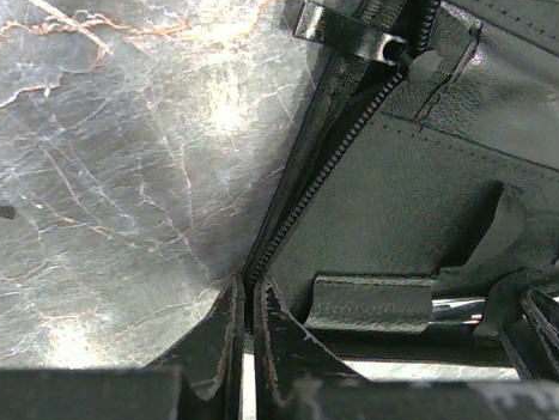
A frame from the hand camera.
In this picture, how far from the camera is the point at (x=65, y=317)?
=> 13.3 cm
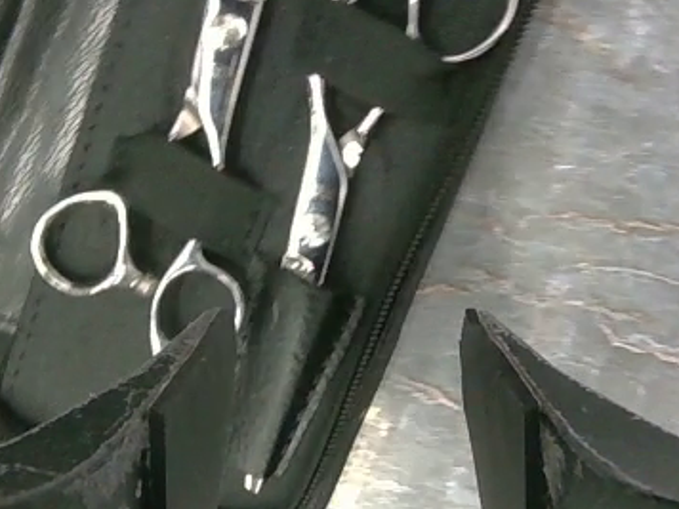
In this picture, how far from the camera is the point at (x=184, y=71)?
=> 18.1 cm
